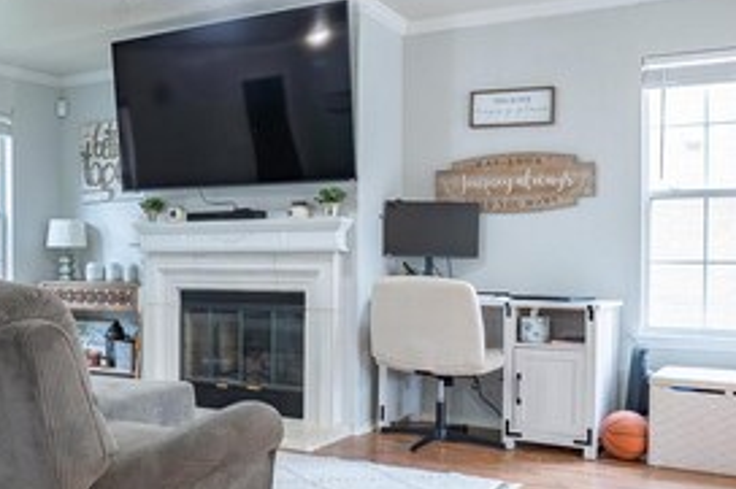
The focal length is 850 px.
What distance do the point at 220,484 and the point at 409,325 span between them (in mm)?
2426

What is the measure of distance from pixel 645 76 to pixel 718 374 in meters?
1.64

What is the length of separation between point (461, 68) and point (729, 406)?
240 cm

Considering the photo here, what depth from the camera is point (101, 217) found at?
6459 millimetres

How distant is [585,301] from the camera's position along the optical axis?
15.3 ft

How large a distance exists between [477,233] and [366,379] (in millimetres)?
1079

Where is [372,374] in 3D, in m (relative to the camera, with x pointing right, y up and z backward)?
(0.00, -0.78, -5.14)

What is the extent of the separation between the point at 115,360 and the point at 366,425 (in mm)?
2027

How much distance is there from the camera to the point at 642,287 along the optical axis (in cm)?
498

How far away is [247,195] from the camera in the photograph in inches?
219

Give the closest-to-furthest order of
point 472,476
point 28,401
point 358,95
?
point 28,401, point 472,476, point 358,95

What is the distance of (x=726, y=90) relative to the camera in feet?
16.2

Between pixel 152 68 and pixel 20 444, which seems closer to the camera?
pixel 20 444

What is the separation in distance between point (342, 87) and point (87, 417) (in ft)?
11.1

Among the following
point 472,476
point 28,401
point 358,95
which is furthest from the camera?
point 358,95

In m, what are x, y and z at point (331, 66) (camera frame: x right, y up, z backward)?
(-0.23, 1.00, -4.89)

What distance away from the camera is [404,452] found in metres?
4.47

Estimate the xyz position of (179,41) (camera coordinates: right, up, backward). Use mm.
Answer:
(-1192, 1269, -5263)

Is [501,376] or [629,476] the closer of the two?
[629,476]

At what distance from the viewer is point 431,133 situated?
544 centimetres

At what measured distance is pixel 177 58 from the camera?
5.30 m

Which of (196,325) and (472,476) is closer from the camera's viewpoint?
(472,476)

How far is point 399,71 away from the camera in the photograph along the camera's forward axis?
5.47 meters
